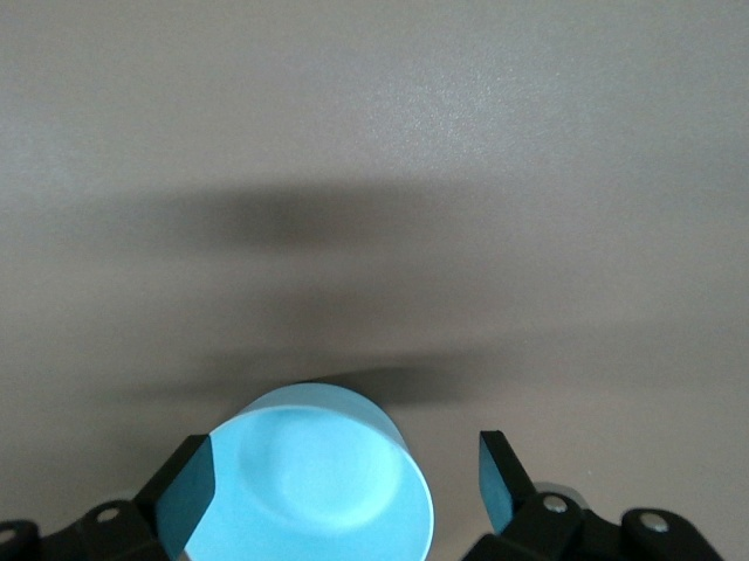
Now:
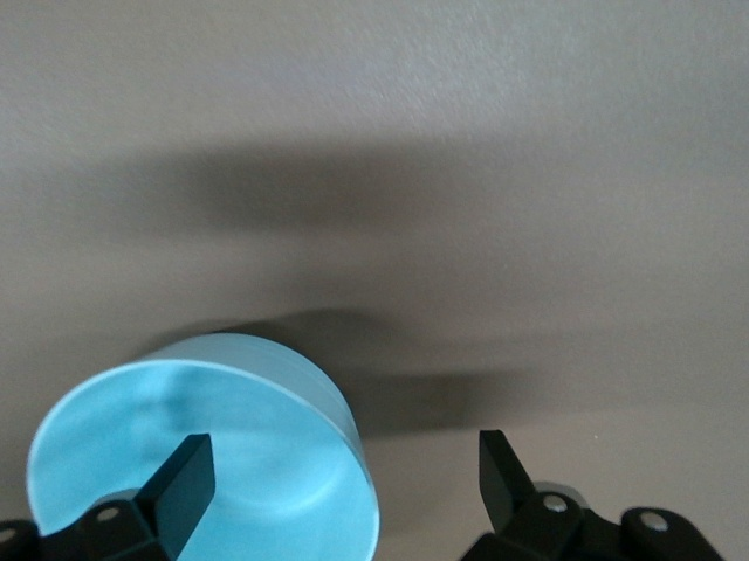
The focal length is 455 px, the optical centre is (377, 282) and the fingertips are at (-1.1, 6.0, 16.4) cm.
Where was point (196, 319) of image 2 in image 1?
[268, 380]
